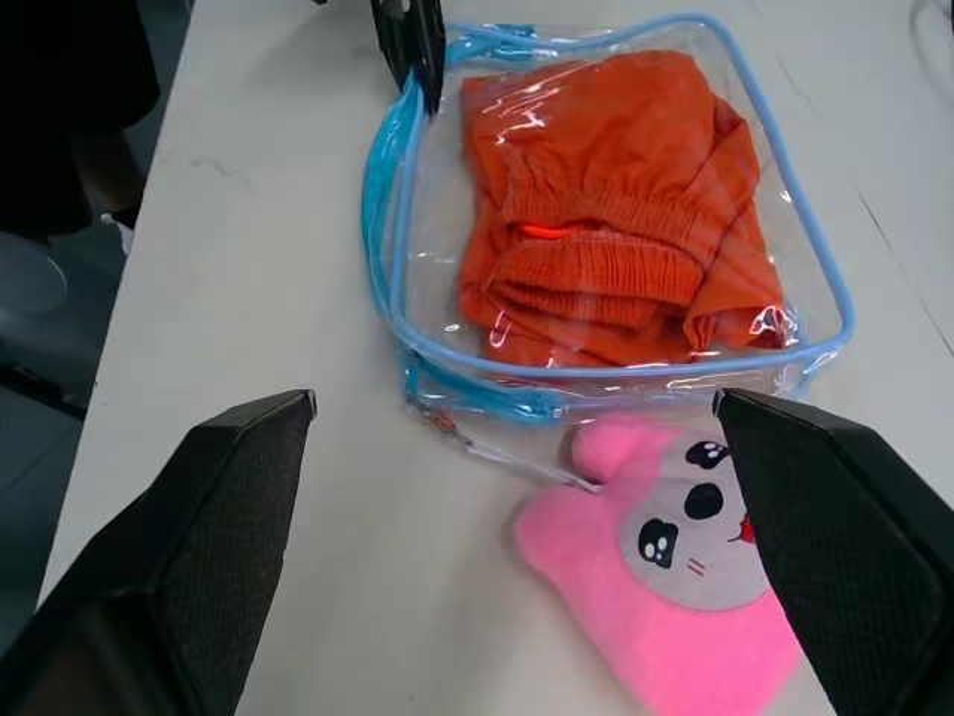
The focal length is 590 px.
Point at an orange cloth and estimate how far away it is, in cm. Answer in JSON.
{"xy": [617, 245], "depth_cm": 25.5}
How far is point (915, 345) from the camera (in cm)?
29.6
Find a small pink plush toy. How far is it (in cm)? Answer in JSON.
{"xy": [650, 558], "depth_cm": 18.6}
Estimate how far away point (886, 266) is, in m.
0.32
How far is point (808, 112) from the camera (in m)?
0.39
